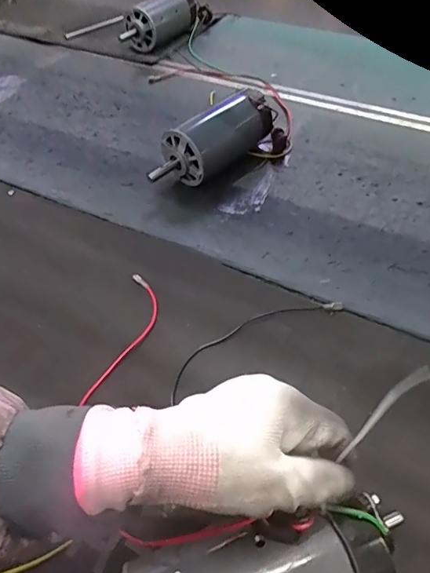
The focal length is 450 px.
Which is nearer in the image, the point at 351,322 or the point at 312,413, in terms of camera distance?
the point at 312,413

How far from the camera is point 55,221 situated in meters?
0.567

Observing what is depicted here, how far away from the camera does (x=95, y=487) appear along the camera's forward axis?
21.4 cm

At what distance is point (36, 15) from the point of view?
3.305 feet

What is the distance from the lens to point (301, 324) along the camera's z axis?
0.447 metres

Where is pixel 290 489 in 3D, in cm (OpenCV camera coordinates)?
(3.8, 10.2, 22.7)

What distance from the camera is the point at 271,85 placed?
2.595 ft

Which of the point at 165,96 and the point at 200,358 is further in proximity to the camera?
the point at 165,96

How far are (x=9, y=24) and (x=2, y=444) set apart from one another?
112.7cm

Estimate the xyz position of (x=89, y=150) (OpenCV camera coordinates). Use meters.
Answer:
(-0.199, -0.215, 0.700)

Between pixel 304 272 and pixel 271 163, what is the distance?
0.231 meters

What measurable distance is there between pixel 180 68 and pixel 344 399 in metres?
0.706

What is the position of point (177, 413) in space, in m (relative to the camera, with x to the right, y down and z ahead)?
(-0.020, 0.068, 0.243)

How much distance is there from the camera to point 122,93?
2.674 feet

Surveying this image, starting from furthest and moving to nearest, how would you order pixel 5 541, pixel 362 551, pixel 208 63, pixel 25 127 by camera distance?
pixel 208 63
pixel 25 127
pixel 362 551
pixel 5 541

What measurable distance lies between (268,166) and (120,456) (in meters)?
0.532

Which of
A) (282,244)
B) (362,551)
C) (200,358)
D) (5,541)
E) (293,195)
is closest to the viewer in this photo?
(5,541)

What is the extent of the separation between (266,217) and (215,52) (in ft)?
1.728

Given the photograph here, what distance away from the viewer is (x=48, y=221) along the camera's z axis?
1.859 feet

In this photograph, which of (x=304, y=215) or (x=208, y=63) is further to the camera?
(x=208, y=63)

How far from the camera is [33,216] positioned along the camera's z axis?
569 millimetres

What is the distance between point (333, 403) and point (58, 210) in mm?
413

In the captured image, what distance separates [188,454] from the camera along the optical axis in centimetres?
22.0
